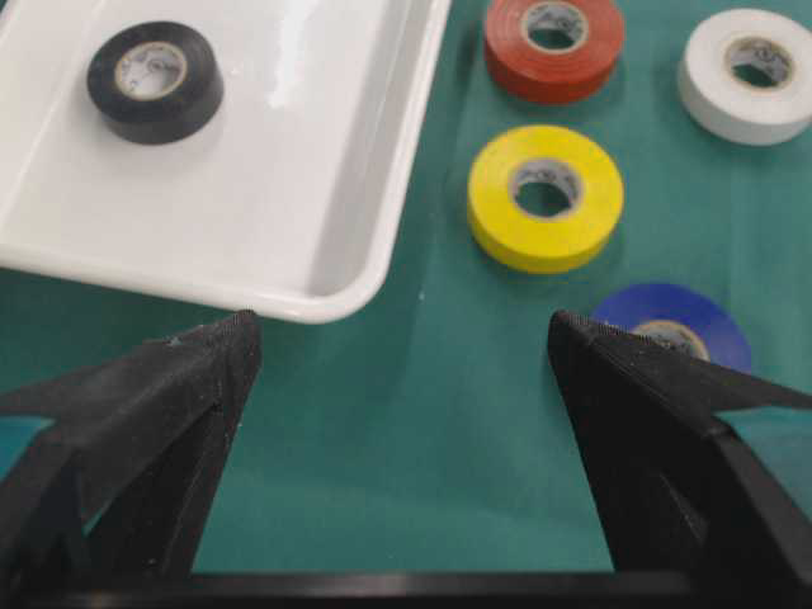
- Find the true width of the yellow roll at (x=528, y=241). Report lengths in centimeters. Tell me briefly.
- For the yellow roll at (x=528, y=241), the width is 7.3 cm.
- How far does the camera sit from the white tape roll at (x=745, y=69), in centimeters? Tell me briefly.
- Looking through the camera, the white tape roll at (x=745, y=69) is about 43.8 cm away.
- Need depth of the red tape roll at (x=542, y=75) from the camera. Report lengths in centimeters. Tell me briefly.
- The range from the camera to the red tape roll at (x=542, y=75) is 41.7 cm.
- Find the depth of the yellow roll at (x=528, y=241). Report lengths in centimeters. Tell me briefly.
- The camera is separated from the yellow roll at (x=528, y=241) by 37.8 cm.
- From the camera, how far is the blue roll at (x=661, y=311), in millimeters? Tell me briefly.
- The blue roll at (x=661, y=311) lies at roughly 364 mm from the camera.
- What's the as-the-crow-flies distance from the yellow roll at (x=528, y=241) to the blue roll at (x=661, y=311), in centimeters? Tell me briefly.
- From the yellow roll at (x=528, y=241) to the blue roll at (x=661, y=311) it is 6.8 cm.
